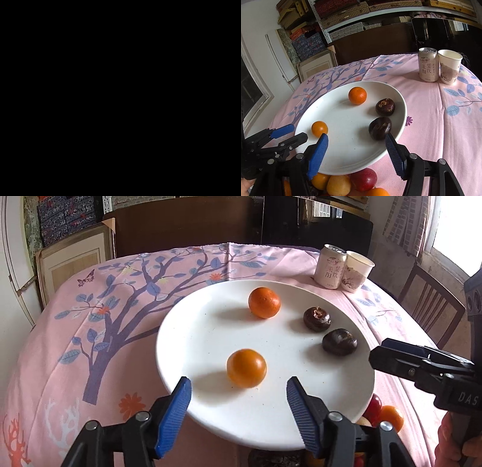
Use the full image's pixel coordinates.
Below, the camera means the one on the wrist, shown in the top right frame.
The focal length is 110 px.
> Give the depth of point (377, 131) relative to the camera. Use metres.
About 0.173 m
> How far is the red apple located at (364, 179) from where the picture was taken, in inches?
About 4.3 in
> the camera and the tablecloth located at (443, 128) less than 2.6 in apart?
No
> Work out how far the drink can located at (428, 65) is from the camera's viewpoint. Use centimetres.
About 23.7 cm
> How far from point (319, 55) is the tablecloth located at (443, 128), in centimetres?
About 132.4 cm
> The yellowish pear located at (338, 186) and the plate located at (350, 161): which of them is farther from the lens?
The plate
